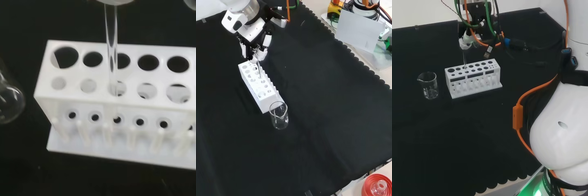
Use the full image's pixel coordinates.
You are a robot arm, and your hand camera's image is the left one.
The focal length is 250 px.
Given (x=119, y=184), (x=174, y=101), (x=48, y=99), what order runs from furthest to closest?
1. (x=174, y=101)
2. (x=119, y=184)
3. (x=48, y=99)

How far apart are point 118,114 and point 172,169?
0.293 feet

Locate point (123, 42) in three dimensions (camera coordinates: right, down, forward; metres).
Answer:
(0.038, -0.084, 0.377)

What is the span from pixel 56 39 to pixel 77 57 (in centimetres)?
4.9

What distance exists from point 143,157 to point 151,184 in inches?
1.17

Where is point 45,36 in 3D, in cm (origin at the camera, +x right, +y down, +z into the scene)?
(-8.2, -9.6, 39.0)

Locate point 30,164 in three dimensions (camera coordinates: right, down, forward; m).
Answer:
(-0.081, 0.081, 0.301)

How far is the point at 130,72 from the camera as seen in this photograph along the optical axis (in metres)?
0.248

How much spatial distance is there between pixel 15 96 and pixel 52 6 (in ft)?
0.612

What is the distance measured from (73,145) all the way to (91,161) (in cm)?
2.9

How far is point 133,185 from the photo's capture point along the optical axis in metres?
0.284

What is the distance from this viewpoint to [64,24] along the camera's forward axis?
399 millimetres

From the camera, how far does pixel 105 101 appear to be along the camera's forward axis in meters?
0.234

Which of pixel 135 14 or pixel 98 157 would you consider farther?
pixel 135 14

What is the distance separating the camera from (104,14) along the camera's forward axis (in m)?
0.403

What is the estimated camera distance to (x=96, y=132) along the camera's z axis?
309mm

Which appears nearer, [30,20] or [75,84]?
[75,84]

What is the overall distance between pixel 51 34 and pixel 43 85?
0.171m

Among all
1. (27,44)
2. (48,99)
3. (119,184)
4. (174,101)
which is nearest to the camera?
(48,99)

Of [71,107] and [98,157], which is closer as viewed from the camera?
[98,157]

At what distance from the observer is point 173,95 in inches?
12.92

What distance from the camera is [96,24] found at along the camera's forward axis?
1.297 ft

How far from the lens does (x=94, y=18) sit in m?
0.401
